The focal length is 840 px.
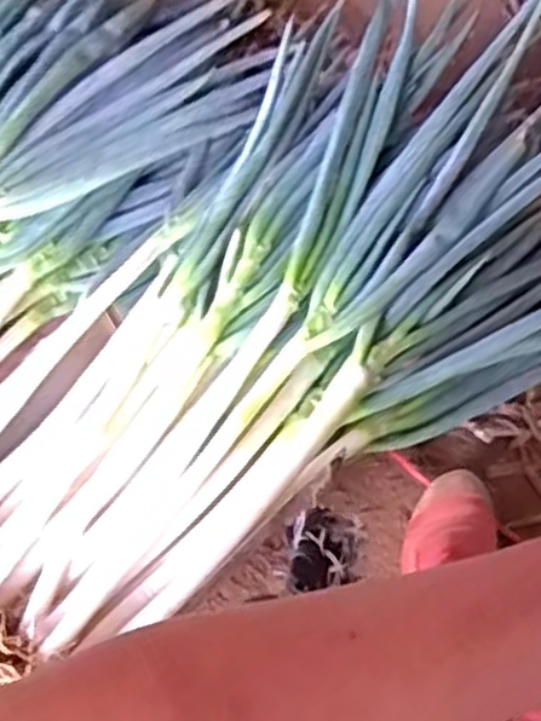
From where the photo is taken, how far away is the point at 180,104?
1169 mm

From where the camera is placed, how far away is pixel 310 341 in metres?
0.834

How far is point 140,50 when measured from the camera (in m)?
1.216

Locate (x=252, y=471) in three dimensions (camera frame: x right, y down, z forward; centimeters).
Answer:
(-1.7, 11.3, 83.2)

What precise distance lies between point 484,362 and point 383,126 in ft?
0.886

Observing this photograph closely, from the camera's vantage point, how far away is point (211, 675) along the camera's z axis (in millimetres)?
281

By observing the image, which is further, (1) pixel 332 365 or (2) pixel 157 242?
(2) pixel 157 242

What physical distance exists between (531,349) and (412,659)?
25.94 inches

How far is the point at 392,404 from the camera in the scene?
849 millimetres

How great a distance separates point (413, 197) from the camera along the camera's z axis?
90.5 cm

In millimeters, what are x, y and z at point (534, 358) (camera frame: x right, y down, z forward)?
(292, 3, 935)

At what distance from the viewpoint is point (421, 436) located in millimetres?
885

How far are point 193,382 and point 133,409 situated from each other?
66mm

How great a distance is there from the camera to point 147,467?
0.828 meters

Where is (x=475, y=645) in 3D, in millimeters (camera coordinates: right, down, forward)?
(79, 110, 307)

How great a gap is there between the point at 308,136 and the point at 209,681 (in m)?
0.788

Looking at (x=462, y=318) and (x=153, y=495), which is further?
(x=462, y=318)

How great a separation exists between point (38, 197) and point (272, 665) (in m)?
0.902

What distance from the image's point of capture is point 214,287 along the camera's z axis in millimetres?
884

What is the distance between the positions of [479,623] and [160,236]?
72.5 cm
